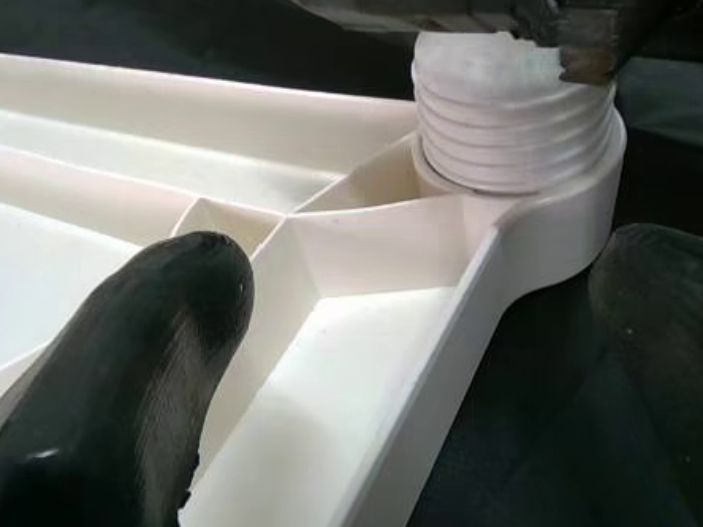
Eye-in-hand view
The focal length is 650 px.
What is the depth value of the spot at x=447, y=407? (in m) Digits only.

0.143

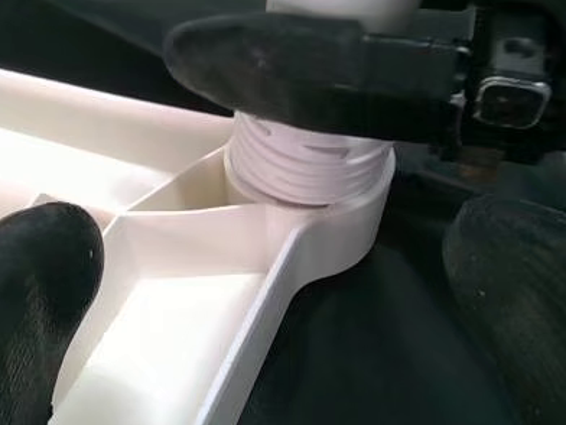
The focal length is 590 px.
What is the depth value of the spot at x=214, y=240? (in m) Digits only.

0.181

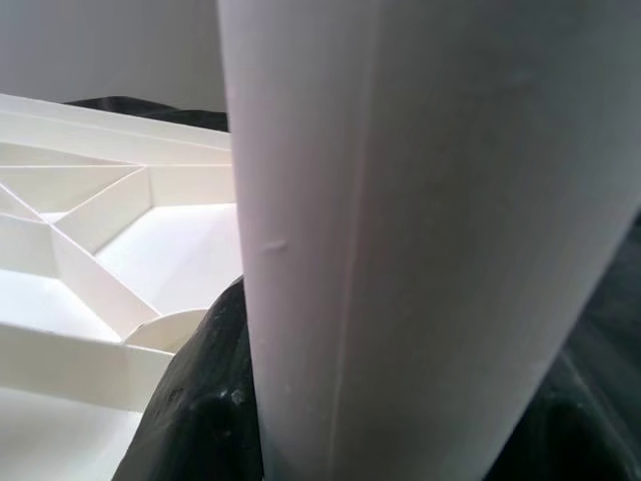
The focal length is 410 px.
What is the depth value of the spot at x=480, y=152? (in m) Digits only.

0.044

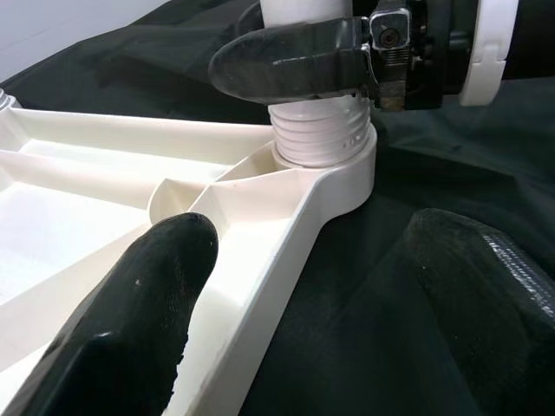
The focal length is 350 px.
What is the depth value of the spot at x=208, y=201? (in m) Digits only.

0.171

